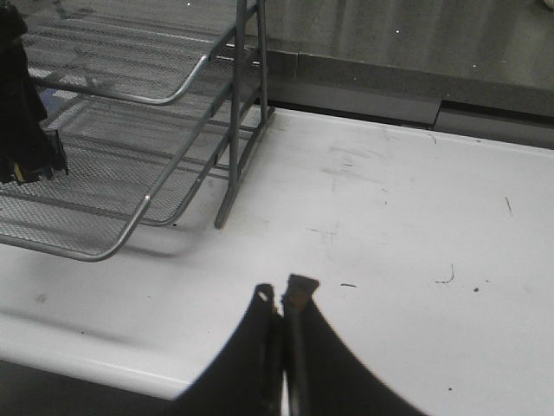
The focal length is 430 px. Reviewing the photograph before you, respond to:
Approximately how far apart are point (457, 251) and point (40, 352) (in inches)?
16.41

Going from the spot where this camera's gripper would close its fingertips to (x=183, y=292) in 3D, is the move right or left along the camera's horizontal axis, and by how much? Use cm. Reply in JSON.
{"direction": "left", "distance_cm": 8.9}

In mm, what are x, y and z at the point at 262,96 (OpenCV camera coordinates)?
(-16, -139, 584)

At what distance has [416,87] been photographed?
2.045 feet

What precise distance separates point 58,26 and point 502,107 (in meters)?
0.590

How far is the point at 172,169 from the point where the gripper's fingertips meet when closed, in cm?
26.0

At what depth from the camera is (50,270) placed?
41.5 cm

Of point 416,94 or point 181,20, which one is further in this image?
point 416,94

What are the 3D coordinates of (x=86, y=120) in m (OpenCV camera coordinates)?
(-0.262, -0.107, 0.598)

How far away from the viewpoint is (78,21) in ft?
1.654

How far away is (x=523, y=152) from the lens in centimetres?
64.0

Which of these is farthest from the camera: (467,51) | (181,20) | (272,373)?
(467,51)

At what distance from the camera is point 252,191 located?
20.86 inches

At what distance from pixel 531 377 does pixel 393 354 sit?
0.116 meters

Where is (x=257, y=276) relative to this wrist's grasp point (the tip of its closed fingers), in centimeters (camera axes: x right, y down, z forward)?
(-2.0, 4.6, 31.2)

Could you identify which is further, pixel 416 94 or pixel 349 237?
pixel 416 94

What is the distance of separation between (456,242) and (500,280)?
60 millimetres

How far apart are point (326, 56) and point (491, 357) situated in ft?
1.448

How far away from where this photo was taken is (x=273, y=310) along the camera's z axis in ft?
0.311

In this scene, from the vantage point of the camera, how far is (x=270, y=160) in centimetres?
58.3

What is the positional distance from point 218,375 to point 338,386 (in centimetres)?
2.0

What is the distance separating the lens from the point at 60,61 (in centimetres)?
41.9

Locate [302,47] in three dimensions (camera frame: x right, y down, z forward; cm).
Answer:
(4.2, -22.7, 64.5)

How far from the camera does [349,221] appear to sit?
0.500 metres

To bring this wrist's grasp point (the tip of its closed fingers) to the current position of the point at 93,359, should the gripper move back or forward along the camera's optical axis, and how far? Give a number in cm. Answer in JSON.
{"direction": "forward", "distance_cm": 23.3}

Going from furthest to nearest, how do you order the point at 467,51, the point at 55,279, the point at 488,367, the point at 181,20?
the point at 467,51, the point at 181,20, the point at 55,279, the point at 488,367
